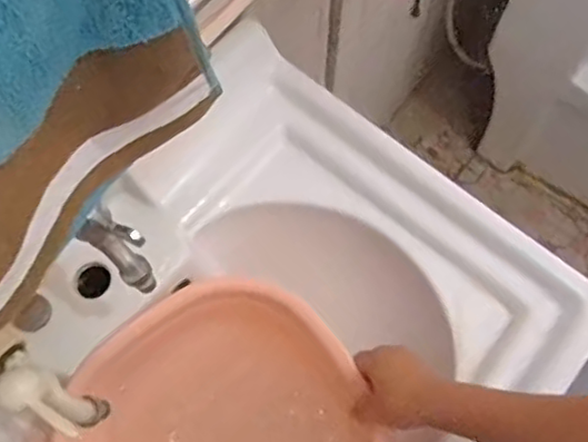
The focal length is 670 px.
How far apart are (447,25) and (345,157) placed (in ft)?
2.416

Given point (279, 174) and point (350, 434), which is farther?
point (279, 174)

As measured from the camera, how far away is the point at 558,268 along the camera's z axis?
65.2 cm

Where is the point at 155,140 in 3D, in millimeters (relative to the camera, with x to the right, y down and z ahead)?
(-84, -48, 401)

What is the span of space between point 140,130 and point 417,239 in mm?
371

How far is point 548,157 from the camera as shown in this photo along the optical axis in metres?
1.501

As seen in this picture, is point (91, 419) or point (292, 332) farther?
point (292, 332)

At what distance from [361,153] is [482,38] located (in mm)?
742

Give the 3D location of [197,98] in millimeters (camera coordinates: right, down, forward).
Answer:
(-57, -71, 387)

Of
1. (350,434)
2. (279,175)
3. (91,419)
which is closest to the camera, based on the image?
(91,419)

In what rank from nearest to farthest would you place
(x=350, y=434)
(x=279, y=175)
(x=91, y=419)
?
1. (x=91, y=419)
2. (x=350, y=434)
3. (x=279, y=175)

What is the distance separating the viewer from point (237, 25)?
0.701 m

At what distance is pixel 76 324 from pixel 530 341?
0.435m

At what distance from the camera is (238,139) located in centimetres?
72.6

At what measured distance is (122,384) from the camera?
25.46 inches

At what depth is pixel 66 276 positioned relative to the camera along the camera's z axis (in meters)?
0.643

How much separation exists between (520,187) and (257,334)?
1.119m

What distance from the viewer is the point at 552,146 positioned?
1468 millimetres

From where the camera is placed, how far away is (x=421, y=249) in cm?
67.8

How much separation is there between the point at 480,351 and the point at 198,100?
16.15 inches

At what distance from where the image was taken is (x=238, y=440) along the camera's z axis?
65.3 cm

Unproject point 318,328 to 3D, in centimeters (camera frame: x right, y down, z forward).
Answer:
(2.2, 10.1, 63.7)
